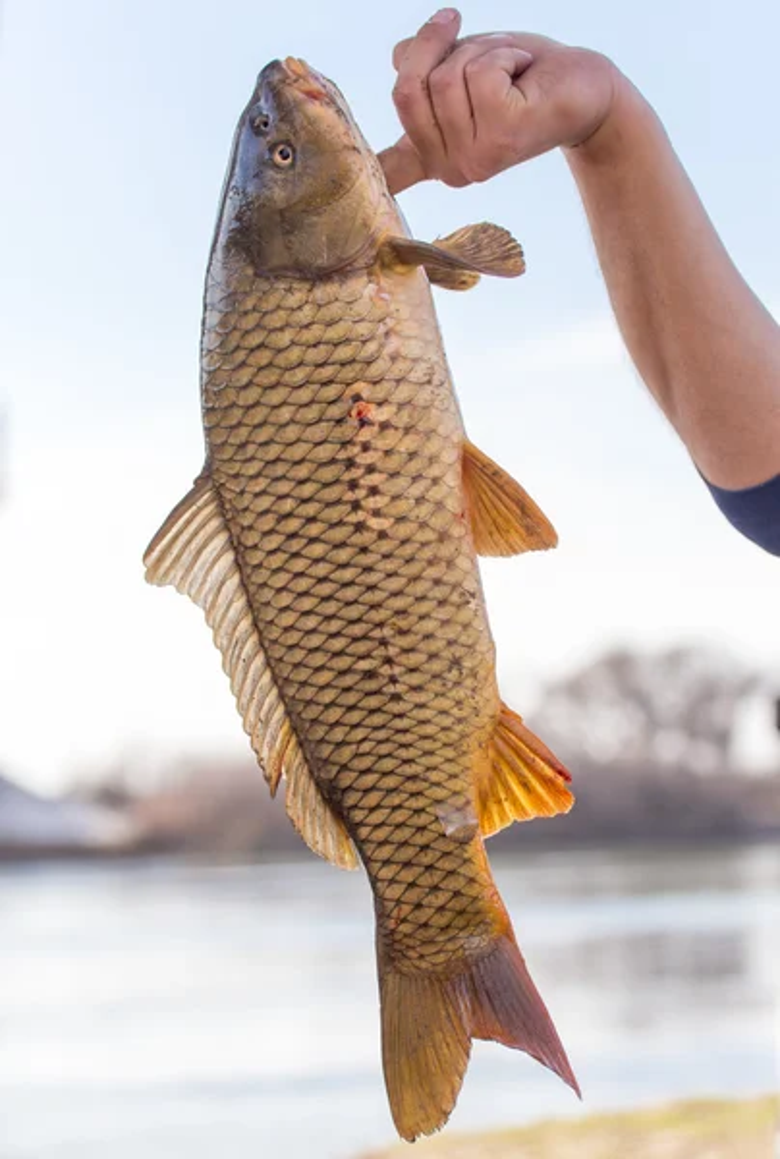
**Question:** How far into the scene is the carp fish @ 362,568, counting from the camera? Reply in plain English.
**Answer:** Roughly 121 cm.

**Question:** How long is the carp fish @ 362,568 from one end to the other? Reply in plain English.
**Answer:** 54 cm or so.

